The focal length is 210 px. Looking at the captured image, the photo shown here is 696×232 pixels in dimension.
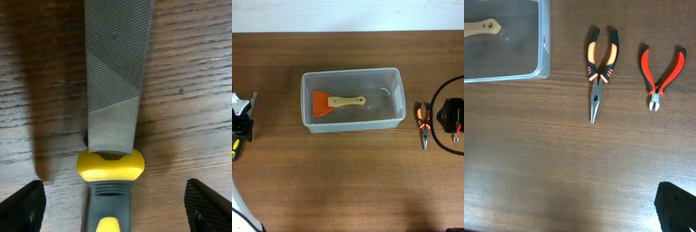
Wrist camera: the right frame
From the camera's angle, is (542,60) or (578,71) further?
(578,71)

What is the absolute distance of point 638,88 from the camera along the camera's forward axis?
382 millimetres

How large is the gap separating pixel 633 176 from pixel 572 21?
304mm

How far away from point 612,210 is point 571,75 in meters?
0.26

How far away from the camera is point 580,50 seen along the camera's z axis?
0.39 m

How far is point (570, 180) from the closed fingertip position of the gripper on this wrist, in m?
0.32

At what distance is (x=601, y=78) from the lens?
1.229 feet

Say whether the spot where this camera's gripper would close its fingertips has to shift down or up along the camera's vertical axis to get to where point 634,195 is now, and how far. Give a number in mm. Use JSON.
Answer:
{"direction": "down", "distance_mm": 109}

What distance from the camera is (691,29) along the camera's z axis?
14.60 inches

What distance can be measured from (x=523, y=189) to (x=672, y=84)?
1.116 feet

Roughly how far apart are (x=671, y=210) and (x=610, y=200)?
329mm

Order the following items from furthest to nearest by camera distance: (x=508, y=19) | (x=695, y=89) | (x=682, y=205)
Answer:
(x=508, y=19)
(x=695, y=89)
(x=682, y=205)

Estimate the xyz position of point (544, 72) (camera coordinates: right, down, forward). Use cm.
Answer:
(-6.1, -7.3, 34.7)

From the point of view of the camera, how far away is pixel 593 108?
15.08 inches

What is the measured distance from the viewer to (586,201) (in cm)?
40.0

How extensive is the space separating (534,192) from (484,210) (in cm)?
12.3

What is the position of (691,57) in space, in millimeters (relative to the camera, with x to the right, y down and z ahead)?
(184, -99, 373)

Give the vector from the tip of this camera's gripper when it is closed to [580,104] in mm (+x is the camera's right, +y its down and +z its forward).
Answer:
(12, -57, 299)

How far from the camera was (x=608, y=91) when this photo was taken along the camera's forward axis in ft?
1.27

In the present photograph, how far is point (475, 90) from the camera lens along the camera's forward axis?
41.3 cm

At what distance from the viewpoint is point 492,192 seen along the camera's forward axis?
1.374 feet

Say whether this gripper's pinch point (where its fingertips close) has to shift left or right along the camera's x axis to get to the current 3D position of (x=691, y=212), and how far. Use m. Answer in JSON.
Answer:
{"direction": "right", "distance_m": 0.050}

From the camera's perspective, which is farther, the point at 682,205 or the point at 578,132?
the point at 578,132

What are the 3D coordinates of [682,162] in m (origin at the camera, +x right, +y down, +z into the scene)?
(0.175, 0.080, 0.381)

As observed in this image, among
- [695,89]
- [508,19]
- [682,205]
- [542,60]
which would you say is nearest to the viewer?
[682,205]

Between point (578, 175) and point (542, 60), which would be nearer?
point (542, 60)

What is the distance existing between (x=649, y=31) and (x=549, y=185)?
0.34m
